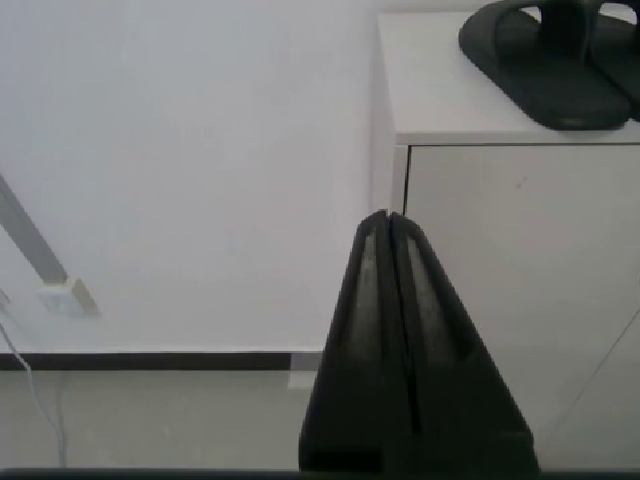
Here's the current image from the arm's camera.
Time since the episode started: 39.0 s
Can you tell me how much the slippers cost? I can't tell their price from the photo.
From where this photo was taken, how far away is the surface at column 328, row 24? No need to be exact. 0.45 meters
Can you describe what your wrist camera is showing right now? My closed black gripper is in front of a plain white wall and a white cabinet, with dark slippers in the upper right. On the left, a grey strip runs down the wall to a small white box, and a thin cable hangs nearby. The floor is pale, with a dark baseboard along the wall.
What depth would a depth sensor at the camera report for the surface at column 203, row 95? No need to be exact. 0.50 meters
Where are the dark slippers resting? On top of the white cabinet.
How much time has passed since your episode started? 39.0 s have passed since the episode started.
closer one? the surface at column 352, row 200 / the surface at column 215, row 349 The surface at column 352, row 200
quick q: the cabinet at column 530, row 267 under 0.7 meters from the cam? Yes
